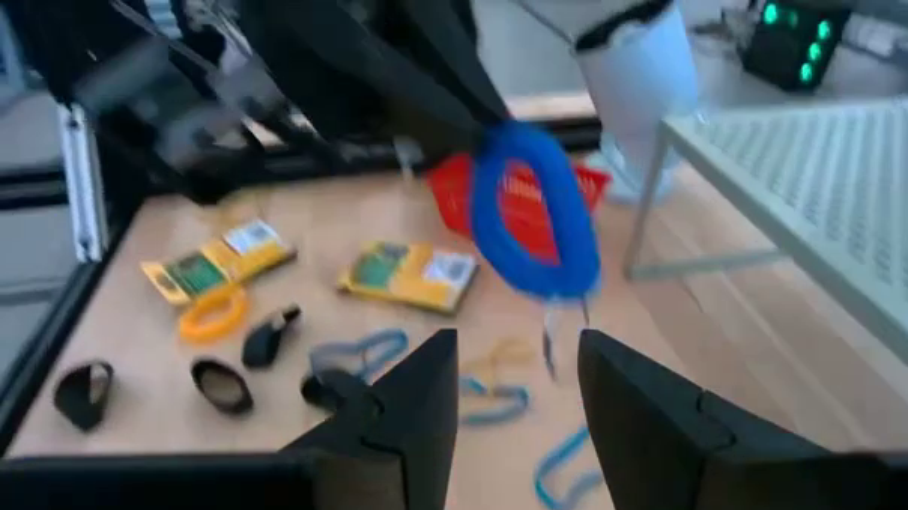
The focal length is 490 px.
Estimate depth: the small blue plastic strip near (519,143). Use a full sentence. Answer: From the viewpoint of this photo, the small blue plastic strip near (519,143) is 0.143 metres away.
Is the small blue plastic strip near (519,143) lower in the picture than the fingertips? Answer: No.
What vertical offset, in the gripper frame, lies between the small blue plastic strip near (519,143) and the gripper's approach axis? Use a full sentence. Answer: Viewed through the wrist-mounted camera, the small blue plastic strip near (519,143) is displaced vertically from the gripper's boresight by 0.040 metres up.
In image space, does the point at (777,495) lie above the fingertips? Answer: No.
